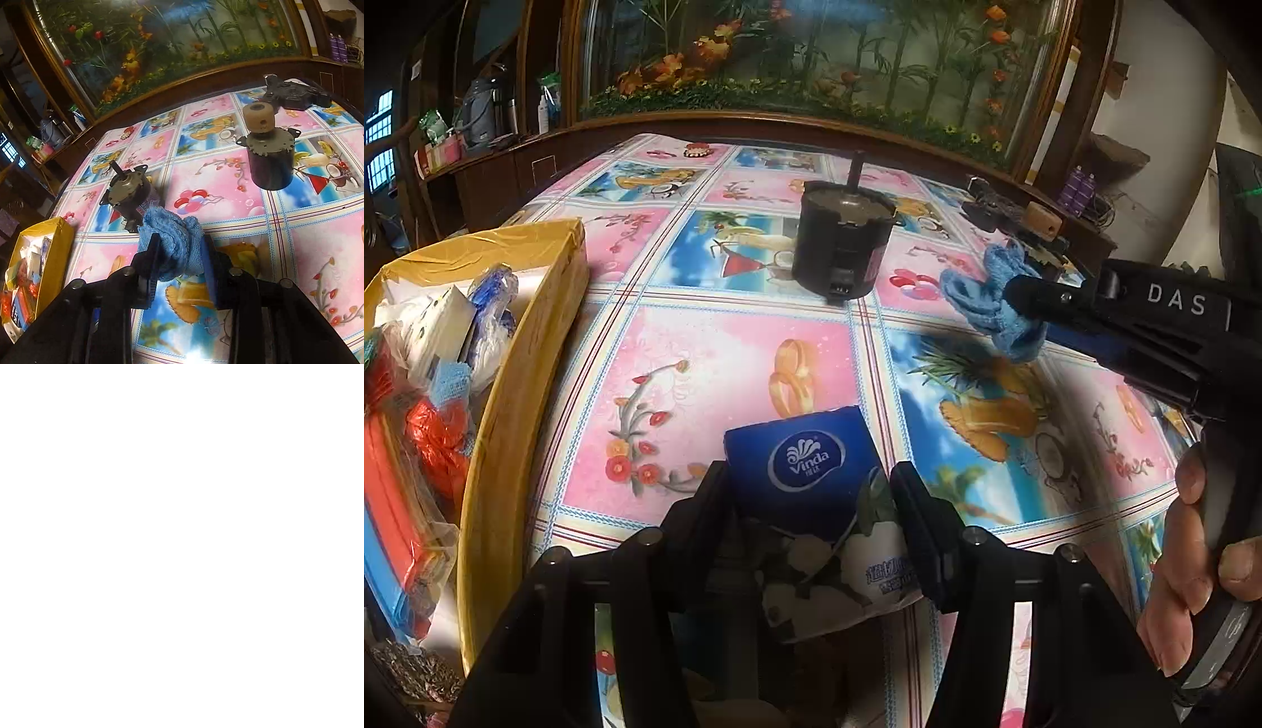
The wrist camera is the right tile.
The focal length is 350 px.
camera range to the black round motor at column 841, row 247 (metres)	0.188
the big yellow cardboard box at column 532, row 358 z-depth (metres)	0.115
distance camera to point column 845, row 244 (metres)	0.186
